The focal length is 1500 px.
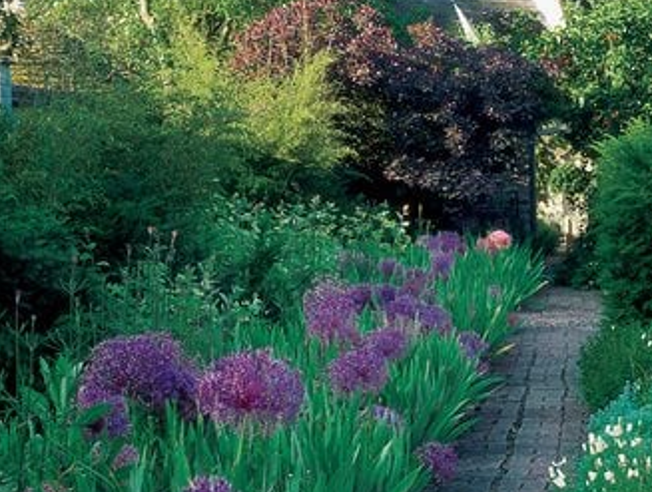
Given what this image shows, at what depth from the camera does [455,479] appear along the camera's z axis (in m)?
7.38

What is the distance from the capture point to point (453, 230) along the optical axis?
20.1 meters

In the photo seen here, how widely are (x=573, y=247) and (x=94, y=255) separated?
1181 centimetres

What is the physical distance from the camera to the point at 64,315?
7829 mm

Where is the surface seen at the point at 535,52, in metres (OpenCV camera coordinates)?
(2.92, -2.69, 21.22)

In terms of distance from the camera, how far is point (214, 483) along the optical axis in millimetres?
3455

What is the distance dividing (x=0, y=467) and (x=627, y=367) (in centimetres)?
527

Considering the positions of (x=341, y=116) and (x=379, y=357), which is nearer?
(x=379, y=357)

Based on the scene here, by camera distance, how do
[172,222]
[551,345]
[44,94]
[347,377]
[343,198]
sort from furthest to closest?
[343,198] → [44,94] → [551,345] → [172,222] → [347,377]

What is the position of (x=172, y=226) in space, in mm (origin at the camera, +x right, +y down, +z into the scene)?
(-1070, -138, 10485)

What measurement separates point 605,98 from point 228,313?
1300cm

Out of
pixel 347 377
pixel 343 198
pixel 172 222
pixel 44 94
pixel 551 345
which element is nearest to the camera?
pixel 347 377

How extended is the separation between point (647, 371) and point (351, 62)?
35.9 feet

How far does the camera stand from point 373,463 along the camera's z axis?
5.06 metres

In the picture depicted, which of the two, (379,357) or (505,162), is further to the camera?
(505,162)

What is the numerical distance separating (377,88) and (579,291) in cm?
364

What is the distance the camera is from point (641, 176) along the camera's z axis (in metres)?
11.4

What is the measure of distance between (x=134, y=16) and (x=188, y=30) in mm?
6741

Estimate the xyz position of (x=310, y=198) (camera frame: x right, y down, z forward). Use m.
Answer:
(-0.18, -0.55, 17.38)

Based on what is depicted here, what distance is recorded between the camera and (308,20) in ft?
65.9

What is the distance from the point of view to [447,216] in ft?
65.4

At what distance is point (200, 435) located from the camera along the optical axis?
15.5ft

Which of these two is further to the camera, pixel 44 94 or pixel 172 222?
pixel 44 94
